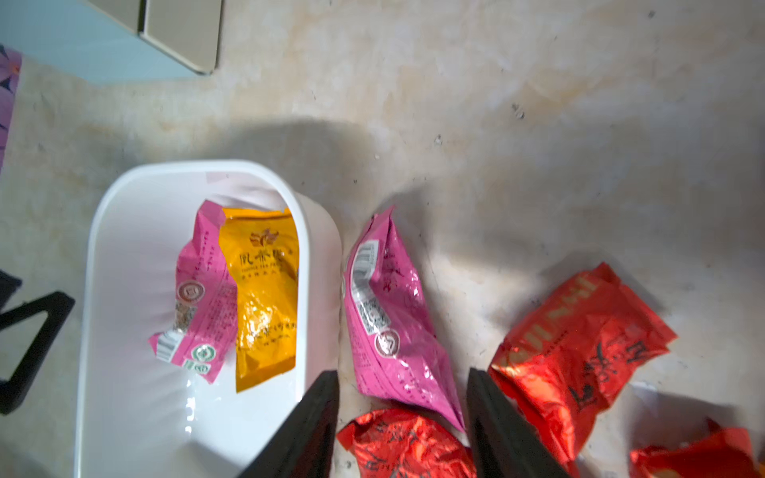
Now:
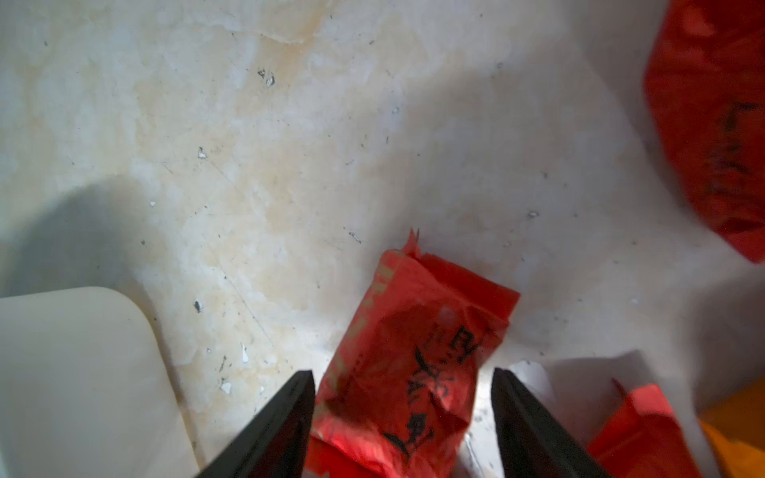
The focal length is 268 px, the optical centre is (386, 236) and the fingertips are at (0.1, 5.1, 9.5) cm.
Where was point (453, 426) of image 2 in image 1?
[602, 404]
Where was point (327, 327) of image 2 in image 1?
[493, 303]
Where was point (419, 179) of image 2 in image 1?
[611, 228]
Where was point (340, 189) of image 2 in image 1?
[546, 211]
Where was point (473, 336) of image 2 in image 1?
[644, 350]
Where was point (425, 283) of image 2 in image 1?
[621, 303]
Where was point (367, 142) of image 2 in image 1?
[581, 189]
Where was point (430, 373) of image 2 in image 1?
[601, 362]
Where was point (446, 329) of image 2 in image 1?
[629, 338]
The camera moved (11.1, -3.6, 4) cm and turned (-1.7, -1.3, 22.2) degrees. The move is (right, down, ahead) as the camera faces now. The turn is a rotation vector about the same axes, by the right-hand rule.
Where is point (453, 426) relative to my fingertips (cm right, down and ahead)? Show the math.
Match in image 1: (602, 404)
Lens distortion: small
With the camera's turn undone = (602, 404) rotated by (1.7, 1.3, -22.2) degrees = (656, 302)
Parallax in x = 656 − 453 = 203 px
Pixels from centre = 656 − 386 = 270 px
Depth = (focal length × move right − pixels from centre × move ahead) ÷ parallax = (268 × 11.1 − 270 × 4) ÷ 203 = (2974.8 − 1080) ÷ 203 = 1894.8 ÷ 203 = 9.3 cm
Right of the camera ≈ 2.3 cm
Down from the camera ≈ 6.2 cm
From the fingertips = (right, down, depth) − fingertips = (2.3, 6.2, 9.3) − (0.1, 5.1, 9.5) = (2.2, 1.1, -0.2) cm
Would the fingertips close on that exact spot? maybe
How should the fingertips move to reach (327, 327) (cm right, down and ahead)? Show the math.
Match in image 1: (493, 303)
Lens distortion: small
With the camera's turn undone = (493, 303) rotated by (1.7, 1.3, -22.2) degrees = (516, 249)
Parallax in x = 516 − 327 = 189 px
Pixels from centre = 516 − 386 = 130 px
Depth = (focal length × move right − pixels from centre × move ahead) ÷ parallax = (268 × 11.1 − 130 × 4) ÷ 189 = (2974.8 − 520) ÷ 189 = 2454.8 ÷ 189 = 13.0 cm
Right of the camera ≈ -2.9 cm
Down from the camera ≈ 4.1 cm
From the fingertips = (right, down, depth) − fingertips = (-2.9, 4.1, 13.0) − (0.1, 5.1, 9.5) = (-3.0, -1.0, 3.5) cm
Would the fingertips close on that exact spot? no
